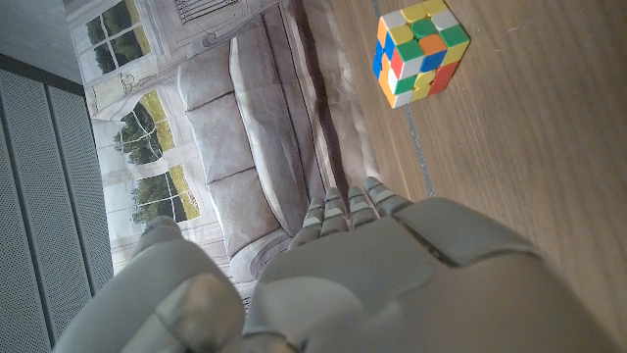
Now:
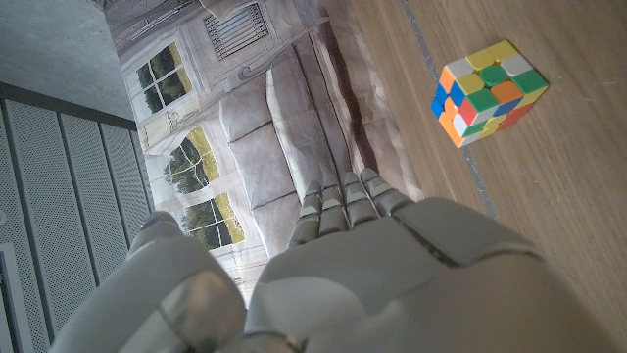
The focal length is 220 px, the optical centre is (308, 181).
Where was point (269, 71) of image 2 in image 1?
[235, 39]
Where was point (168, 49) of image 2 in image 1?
[125, 4]
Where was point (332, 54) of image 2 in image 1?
[301, 29]
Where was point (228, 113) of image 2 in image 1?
[187, 78]
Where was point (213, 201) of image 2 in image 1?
[167, 174]
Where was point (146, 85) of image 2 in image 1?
[97, 41]
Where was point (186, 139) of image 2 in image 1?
[139, 104]
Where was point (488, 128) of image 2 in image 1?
[419, 88]
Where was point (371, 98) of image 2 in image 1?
[338, 80]
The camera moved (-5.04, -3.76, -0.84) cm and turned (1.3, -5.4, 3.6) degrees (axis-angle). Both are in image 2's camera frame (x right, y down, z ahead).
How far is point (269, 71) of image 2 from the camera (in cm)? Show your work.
Match in image 1: (235, 39)
Lens distortion: small, but non-square pixels can throw off triangulation
Depth ~ 60.9 cm
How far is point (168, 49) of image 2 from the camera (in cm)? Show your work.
Match in image 1: (125, 4)
Lens distortion: small, but non-square pixels can throw off triangulation
Depth ~ 74.4 cm
